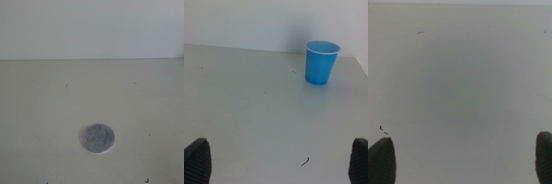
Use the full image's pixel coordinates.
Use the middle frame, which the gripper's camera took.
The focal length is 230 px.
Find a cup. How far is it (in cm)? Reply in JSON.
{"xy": [321, 63], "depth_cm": 45.2}
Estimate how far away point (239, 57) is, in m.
0.598
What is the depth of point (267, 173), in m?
0.290
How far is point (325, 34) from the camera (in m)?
0.601
